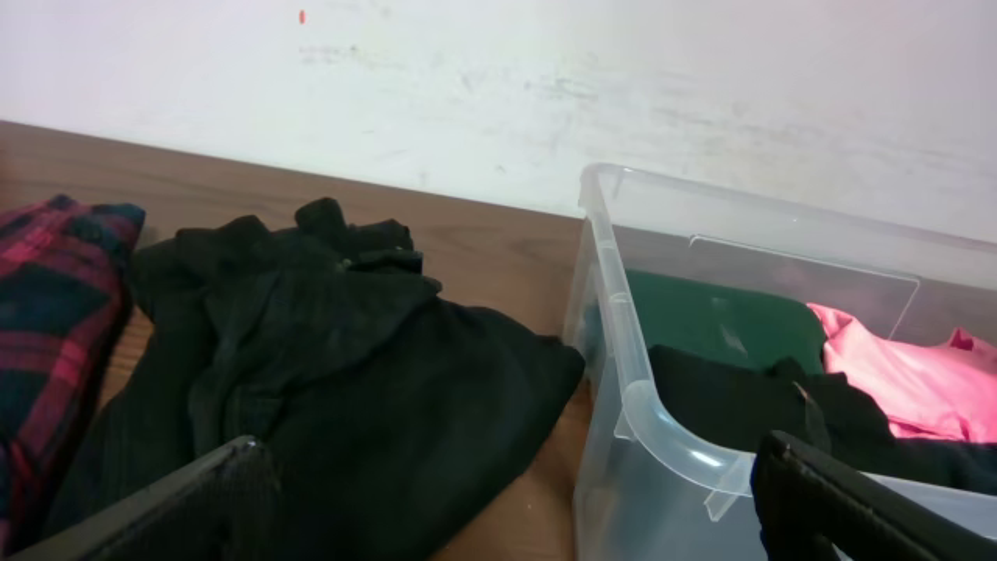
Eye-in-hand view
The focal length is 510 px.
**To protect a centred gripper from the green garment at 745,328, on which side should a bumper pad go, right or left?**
right

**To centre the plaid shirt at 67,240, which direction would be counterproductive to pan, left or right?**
right

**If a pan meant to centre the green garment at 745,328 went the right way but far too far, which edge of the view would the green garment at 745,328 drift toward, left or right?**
left

